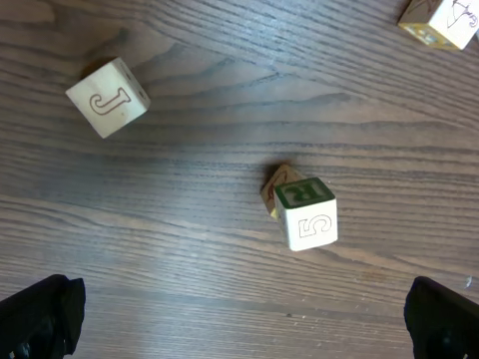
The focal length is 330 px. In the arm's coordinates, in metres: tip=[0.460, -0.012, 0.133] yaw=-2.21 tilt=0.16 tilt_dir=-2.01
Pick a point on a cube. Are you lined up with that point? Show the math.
Cube: pixel (108, 96)
Going straight down, the gripper lands at: (199, 146)
Offset right in the picture ≈ -0.048 m
Offset up in the picture ≈ 0.040 m
Picture right, in the arm's axes = (cos(yaw), sin(yaw)) = (cos(-2.21), sin(-2.21)) = (-0.597, -0.803)
Picture up, in the arm's axes = (-sin(yaw), cos(yaw)) = (0.803, -0.597)
Move = offset right * picture right + offset up * picture up = -0.048 * (-0.597, -0.803) + 0.040 * (0.803, -0.597) = (0.061, 0.015) m
Target = tip + move = (0.460, -0.012) + (0.061, 0.015) = (0.521, 0.003) m
Length of the move = sqrt(0.061^2 + 0.015^2) = 0.063 m
Lined up (within 0.02 m)? 0.063 >= 0.02, so no
